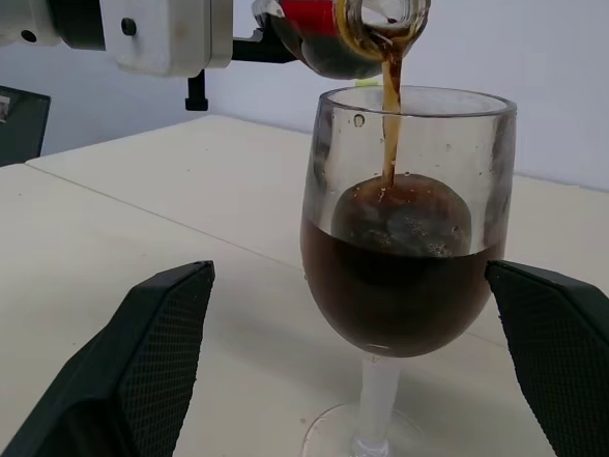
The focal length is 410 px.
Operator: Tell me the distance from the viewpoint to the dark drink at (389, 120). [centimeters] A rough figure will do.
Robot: 12 cm
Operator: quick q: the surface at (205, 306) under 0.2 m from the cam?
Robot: Yes
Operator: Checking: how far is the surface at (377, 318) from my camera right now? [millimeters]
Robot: 130 mm
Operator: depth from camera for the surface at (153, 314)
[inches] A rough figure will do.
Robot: 3 in
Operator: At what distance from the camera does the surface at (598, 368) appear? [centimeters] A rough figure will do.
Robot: 6 cm
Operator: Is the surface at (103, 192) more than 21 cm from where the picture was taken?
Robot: Yes
